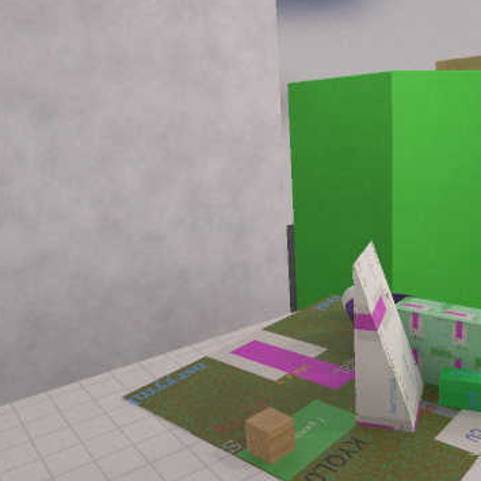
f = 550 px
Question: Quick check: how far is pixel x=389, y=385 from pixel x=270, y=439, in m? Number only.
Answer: 0.137

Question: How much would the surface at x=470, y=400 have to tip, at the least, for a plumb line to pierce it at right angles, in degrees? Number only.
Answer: 90

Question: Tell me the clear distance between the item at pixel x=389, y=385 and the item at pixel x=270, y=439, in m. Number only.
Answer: 0.079

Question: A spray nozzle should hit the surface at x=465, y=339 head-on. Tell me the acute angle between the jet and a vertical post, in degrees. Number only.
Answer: 90

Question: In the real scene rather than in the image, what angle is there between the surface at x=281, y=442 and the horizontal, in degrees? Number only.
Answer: 90

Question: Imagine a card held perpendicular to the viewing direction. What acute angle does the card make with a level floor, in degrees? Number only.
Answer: 77

